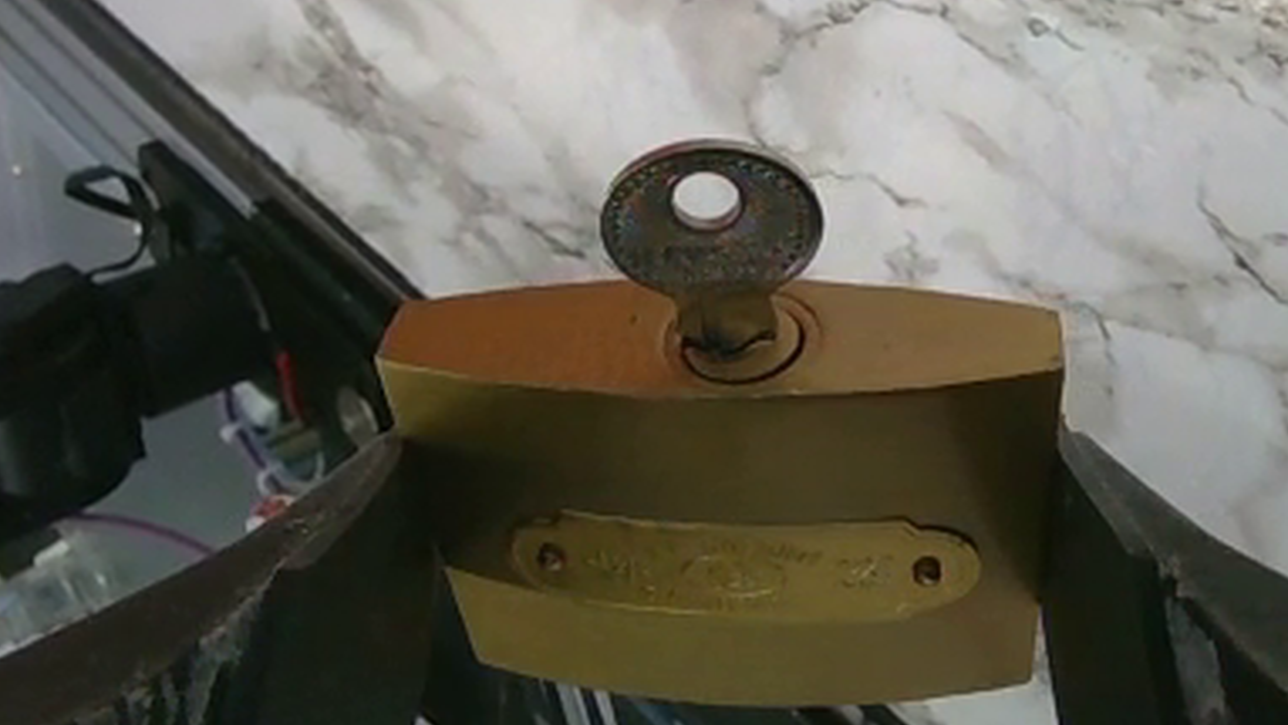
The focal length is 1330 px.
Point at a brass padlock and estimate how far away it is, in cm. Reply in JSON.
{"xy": [746, 483], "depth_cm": 13.1}
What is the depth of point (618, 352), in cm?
13.4
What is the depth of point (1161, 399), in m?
0.292
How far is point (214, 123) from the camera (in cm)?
58.0
